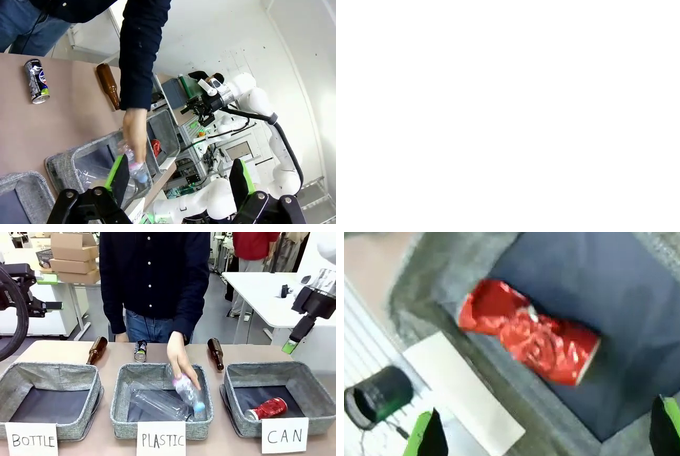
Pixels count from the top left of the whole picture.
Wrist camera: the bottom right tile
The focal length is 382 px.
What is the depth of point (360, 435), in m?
0.643
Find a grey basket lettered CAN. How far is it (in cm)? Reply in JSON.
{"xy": [669, 246], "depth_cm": 20.6}
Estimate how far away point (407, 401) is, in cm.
59.4
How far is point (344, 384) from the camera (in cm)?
62.1
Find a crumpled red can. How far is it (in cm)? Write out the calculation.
Pixel: (528, 333)
Endpoints: (465, 298), (588, 366)
Span in pixels = sqrt((588 - 465)**2 + (366 - 298)**2) = 141 px
Real span ~ 12.5 cm
Distance from the camera = focal length * real span / span in pixels = 382 * 12.5 / 141 = 33.9 cm
